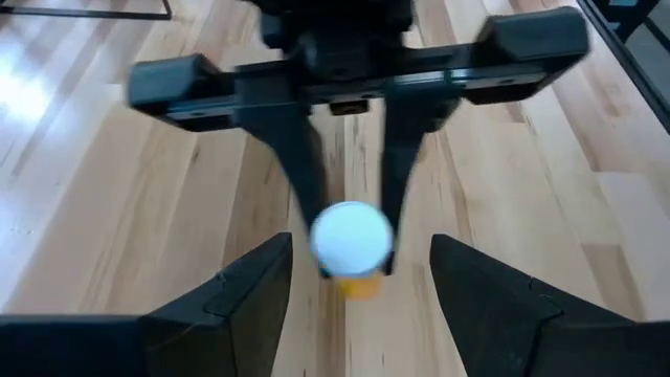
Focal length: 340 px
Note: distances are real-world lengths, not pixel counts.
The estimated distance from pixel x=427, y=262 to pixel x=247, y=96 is 17 cm.
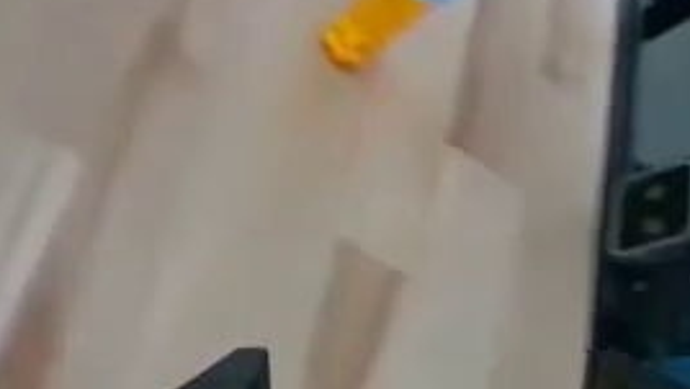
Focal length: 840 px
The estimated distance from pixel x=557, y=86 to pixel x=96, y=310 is 26 cm.
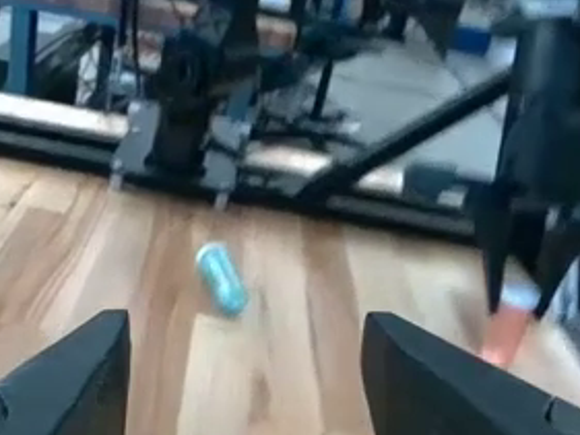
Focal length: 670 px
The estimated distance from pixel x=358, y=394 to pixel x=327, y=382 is 2 cm.
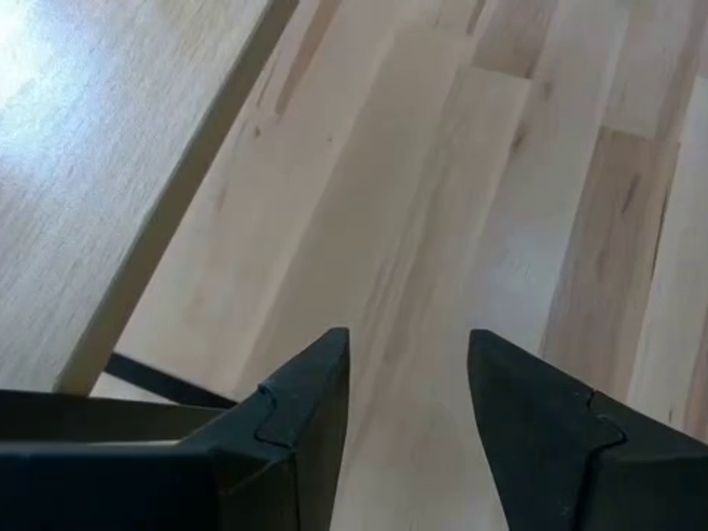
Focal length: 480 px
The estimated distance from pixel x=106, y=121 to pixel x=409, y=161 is 18 cm.
